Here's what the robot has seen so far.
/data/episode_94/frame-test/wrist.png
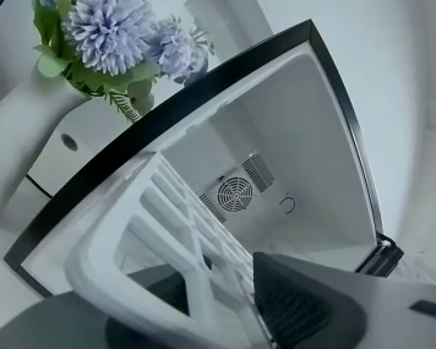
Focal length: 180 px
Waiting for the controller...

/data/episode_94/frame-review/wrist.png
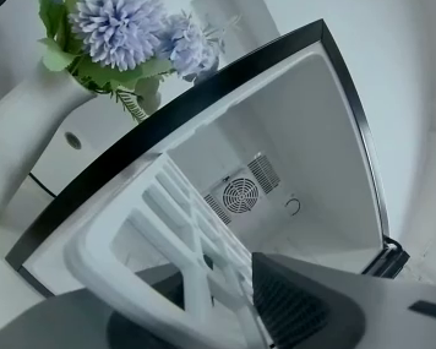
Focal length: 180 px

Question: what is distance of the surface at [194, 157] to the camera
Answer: Approx. 365 millimetres.

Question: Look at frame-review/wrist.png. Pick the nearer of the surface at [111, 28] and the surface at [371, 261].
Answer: The surface at [111, 28].

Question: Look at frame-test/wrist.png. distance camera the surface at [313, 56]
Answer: Approx. 164 millimetres.

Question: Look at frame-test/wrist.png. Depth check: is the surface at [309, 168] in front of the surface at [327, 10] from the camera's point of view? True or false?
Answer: True.

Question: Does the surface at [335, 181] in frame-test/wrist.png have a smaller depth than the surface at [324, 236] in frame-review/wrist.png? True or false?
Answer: True.

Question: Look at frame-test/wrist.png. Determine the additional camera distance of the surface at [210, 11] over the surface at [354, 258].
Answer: Approx. 220 millimetres.

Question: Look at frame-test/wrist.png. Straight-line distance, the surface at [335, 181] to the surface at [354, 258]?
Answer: Approx. 164 millimetres.

